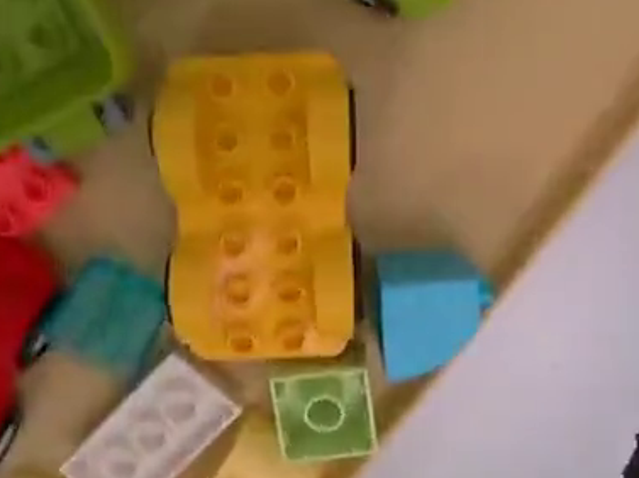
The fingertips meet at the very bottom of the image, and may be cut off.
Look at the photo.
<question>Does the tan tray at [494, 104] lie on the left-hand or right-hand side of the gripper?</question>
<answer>right</answer>
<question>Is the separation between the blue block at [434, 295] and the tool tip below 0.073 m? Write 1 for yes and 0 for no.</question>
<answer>0</answer>
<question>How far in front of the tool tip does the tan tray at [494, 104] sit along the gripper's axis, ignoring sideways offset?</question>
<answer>approx. 14.4 cm</answer>
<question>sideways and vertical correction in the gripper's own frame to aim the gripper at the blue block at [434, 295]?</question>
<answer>3.8 cm right, then 3.4 cm down</answer>
